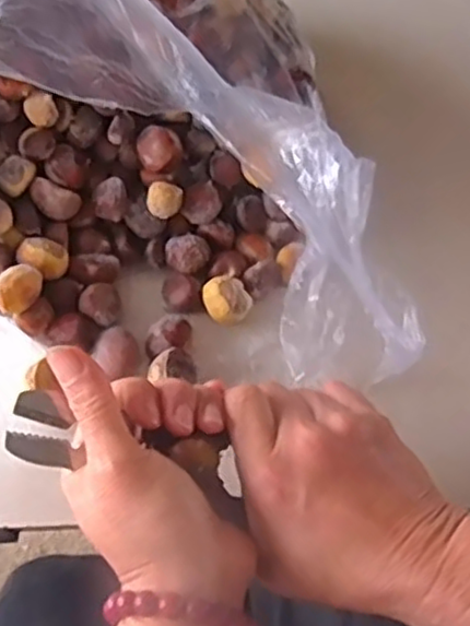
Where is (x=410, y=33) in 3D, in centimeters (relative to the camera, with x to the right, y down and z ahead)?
(14.6, -23.5, 61.2)

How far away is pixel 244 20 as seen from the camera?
45.9 centimetres

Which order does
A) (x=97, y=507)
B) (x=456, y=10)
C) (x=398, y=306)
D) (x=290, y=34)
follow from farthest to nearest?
(x=456, y=10)
(x=290, y=34)
(x=398, y=306)
(x=97, y=507)

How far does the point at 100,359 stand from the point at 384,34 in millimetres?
381

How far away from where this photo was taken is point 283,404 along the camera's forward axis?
0.350 metres

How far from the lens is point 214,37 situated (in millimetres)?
446

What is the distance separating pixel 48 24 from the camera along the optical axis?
334 mm

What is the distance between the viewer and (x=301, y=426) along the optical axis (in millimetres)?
331

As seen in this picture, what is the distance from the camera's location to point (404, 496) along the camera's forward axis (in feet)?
1.082

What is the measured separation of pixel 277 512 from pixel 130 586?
0.221 feet

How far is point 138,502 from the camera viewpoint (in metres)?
0.298

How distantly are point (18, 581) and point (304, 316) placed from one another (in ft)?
0.843

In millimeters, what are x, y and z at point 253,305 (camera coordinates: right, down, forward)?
(10, -6, 461)

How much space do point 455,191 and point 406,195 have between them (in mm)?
35

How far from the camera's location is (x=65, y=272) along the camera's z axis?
43.1 cm

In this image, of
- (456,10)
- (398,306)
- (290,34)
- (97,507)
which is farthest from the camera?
(456,10)

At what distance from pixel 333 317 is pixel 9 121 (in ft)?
0.748

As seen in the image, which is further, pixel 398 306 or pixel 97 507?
pixel 398 306

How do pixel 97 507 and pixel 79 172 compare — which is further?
pixel 79 172

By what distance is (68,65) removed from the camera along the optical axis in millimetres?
329

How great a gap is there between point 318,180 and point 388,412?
15.9 cm

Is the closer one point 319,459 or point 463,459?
point 319,459

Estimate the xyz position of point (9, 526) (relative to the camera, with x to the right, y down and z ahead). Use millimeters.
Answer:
(-118, 110, 385)
